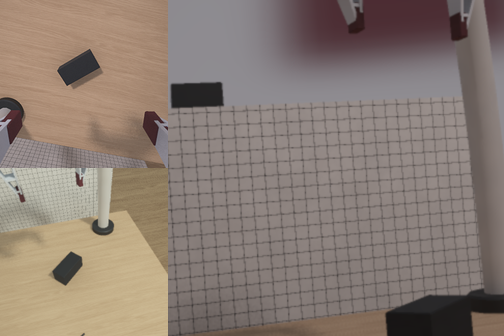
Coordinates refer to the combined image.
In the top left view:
<question>Please report the distance between the lens and the block at (78, 67). In mm, please.</question>
<answer>The scene depth at the block at (78, 67) is 391 mm.</answer>
<question>The surface at (80, 167) is how far from the camera in mm?</question>
<answer>The surface at (80, 167) has a depth from the camera of 765 mm.</answer>
<question>What's the depth to the surface at (17, 24) in mm?</question>
<answer>From where the picture was taken, the surface at (17, 24) is about 404 mm away.</answer>
<question>how far away is the surface at (164, 65) from the surface at (148, 6)
In mm, please.</question>
<answer>Measured point to point, the surface at (148, 6) and the surface at (164, 65) are 160 mm apart.</answer>
